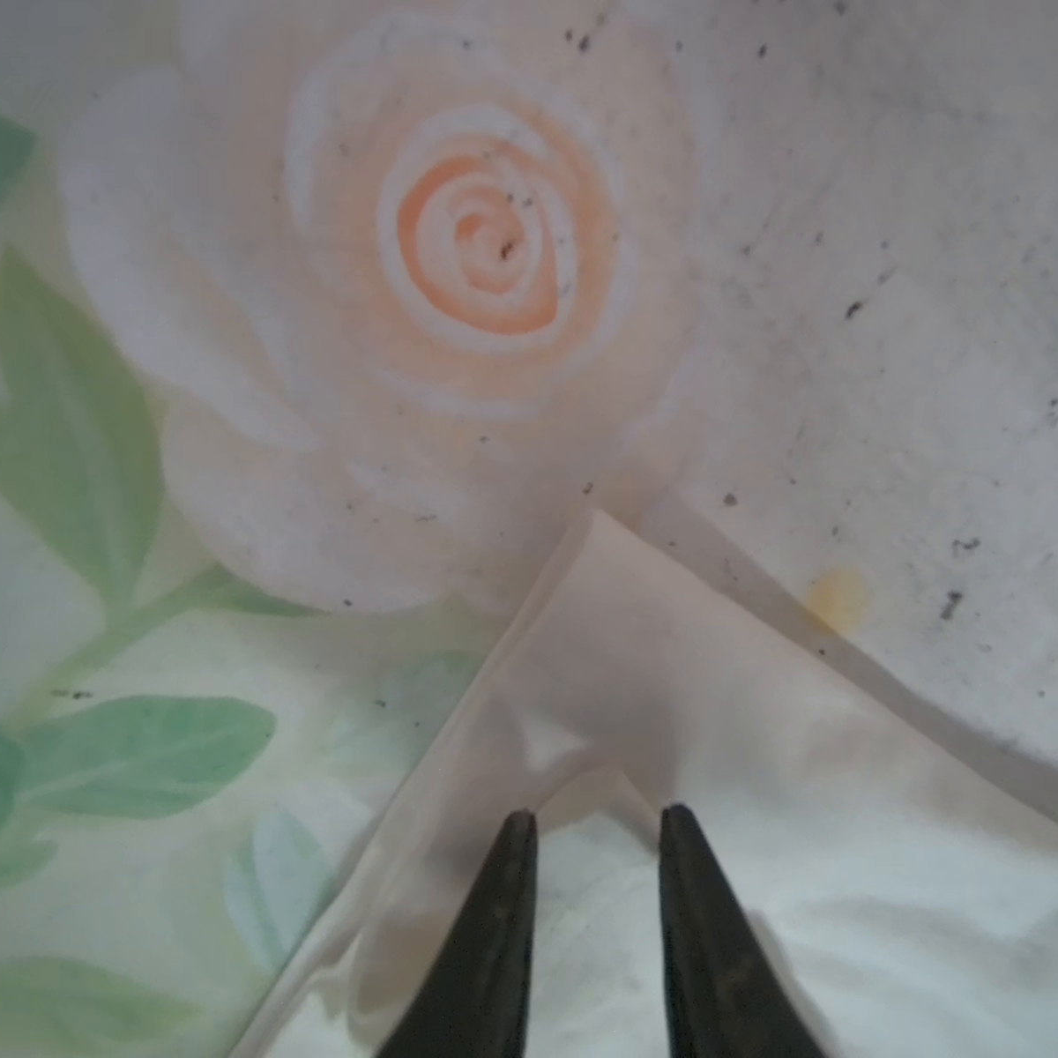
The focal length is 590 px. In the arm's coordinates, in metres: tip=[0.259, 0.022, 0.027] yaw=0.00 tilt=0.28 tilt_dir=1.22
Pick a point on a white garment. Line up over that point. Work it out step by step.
White garment: pixel (954, 931)
Going straight down, the gripper lands at: (588, 788)
Gap right in the image ≈ 0.076 m
Gap up in the image ≈ -0.036 m
Image right, in the arm's axes = (cos(yaw), sin(yaw)) = (cos(0.00), sin(0.00)) = (1.000, 0.000)
Image up, in the arm's axes = (-sin(yaw), cos(yaw)) = (0.000, 1.000)
Move = gap right · image right + gap up · image up = 0.076 · (1.000, 0.000) + (-0.036) · (0.000, 1.000) = (0.076, -0.036) m
New position = tip + move = (0.259, 0.022) + (0.076, -0.036) = (0.335, -0.014) m
Distance to move = √(0.076² + (-0.036)²) = 0.084 m
Lined up already (within 0.02 m)? 0.084 ≥ 0.02, so no
